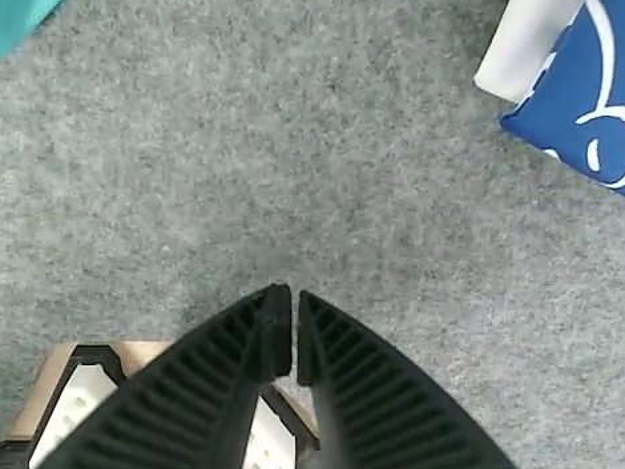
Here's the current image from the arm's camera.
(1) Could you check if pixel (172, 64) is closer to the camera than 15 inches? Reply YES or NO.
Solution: YES
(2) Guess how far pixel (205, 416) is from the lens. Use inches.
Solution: Depth: 3.7 inches.
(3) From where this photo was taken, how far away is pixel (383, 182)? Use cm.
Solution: About 21.5 centimeters.
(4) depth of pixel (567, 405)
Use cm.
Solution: Roughly 25.8 centimeters from the viewpoint.
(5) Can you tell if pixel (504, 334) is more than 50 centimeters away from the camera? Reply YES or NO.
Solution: NO
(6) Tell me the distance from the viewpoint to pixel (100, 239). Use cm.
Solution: Its depth is about 22.9 centimeters.
